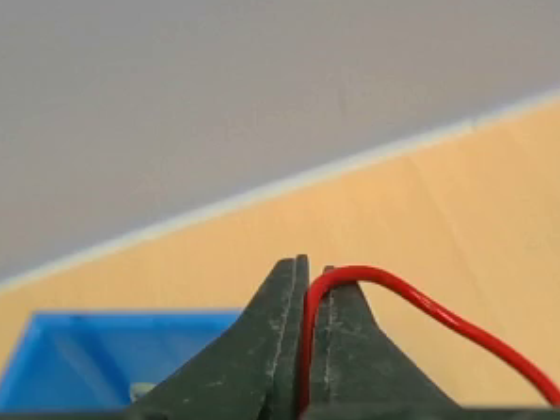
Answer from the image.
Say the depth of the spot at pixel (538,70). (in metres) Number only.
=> 0.650
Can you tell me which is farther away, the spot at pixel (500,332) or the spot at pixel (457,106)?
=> spot at pixel (457,106)
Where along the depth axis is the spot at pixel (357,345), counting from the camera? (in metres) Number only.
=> 0.099
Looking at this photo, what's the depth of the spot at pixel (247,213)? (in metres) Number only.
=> 0.665
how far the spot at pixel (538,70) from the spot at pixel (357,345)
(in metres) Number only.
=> 0.612
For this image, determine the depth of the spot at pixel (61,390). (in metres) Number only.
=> 0.472
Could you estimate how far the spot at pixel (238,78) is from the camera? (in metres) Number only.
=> 0.595
